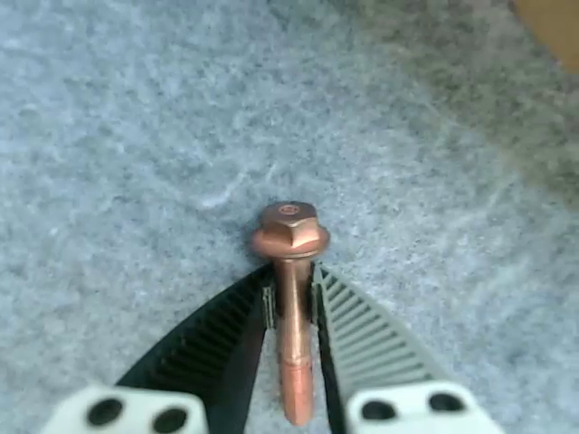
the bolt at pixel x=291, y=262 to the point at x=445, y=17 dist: 7 centimetres.
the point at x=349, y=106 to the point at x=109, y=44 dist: 6 centimetres.
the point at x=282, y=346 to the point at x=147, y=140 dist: 7 centimetres.
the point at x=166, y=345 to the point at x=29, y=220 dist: 5 centimetres.
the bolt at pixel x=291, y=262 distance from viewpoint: 11 centimetres.
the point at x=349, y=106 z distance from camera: 10 centimetres.
